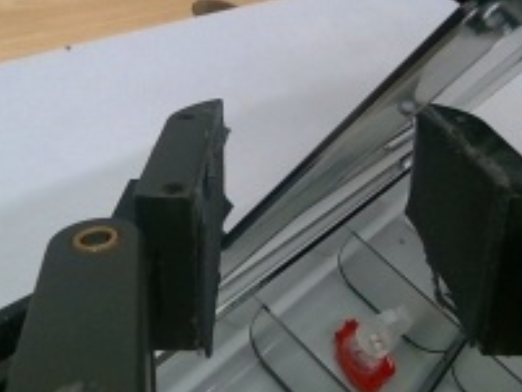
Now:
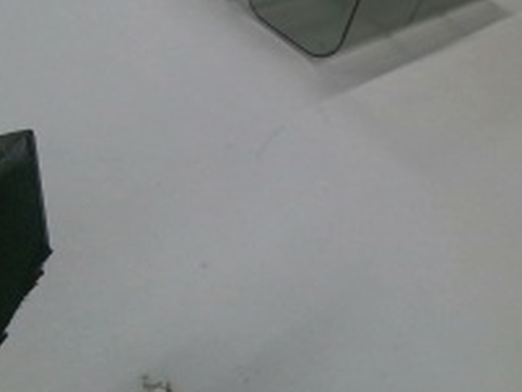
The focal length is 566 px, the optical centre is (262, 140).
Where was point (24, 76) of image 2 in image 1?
out of view
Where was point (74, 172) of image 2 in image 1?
out of view
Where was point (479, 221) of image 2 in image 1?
out of view
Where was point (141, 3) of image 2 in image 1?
out of view
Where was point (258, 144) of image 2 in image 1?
out of view
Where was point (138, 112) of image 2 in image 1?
out of view
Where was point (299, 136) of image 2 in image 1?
out of view
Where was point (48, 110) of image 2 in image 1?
out of view
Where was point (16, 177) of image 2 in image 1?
on the gripper
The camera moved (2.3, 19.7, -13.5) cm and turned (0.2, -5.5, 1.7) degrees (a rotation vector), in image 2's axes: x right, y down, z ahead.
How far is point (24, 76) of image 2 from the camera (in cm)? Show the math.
In image 1: out of view, so can't triangulate
Estimated depth: about 20.5 cm
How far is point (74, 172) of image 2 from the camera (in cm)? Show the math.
In image 1: out of view, so can't triangulate
Estimated depth: about 17.7 cm
